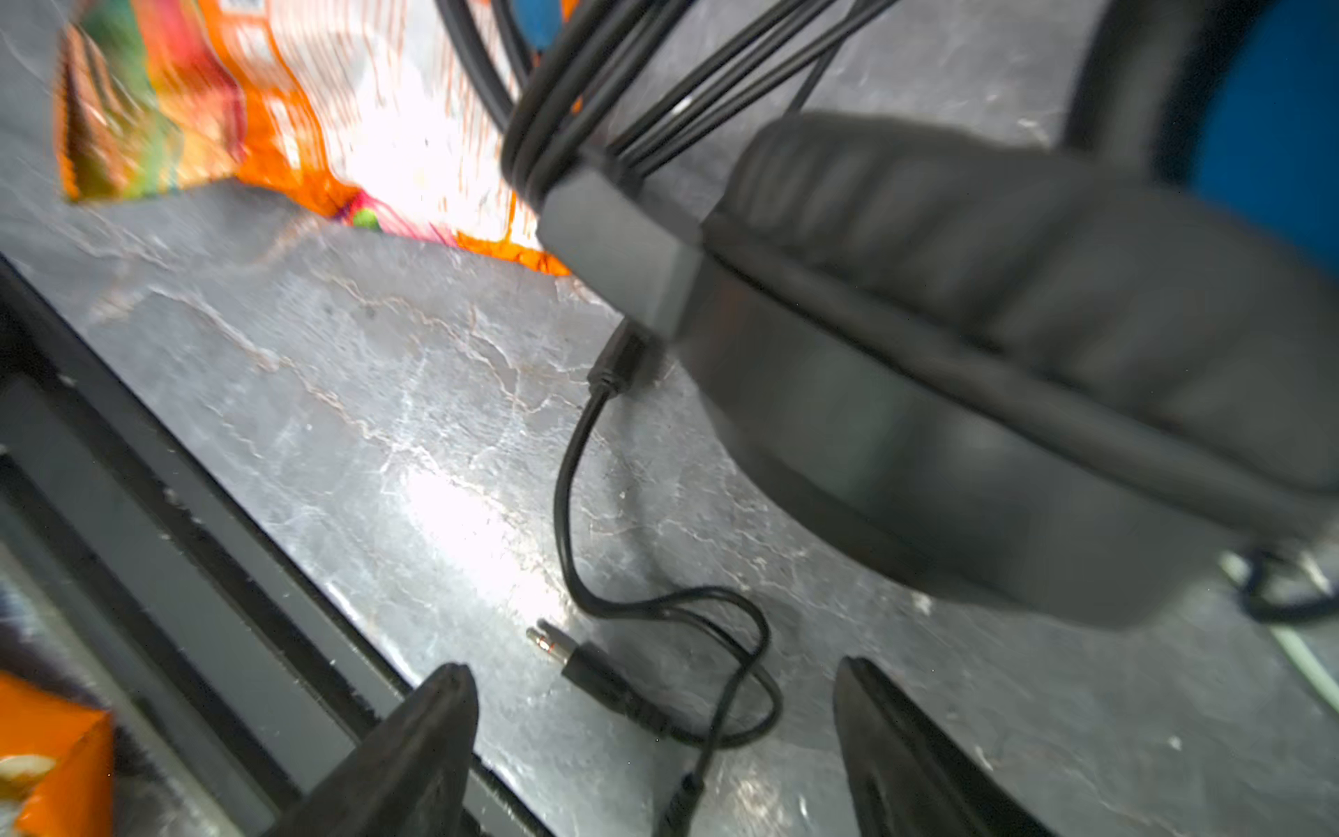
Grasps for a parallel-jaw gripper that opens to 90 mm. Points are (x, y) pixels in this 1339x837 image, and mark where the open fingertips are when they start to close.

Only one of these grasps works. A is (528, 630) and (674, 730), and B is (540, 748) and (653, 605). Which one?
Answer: B

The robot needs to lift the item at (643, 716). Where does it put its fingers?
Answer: [[542, 751], [656, 608]]

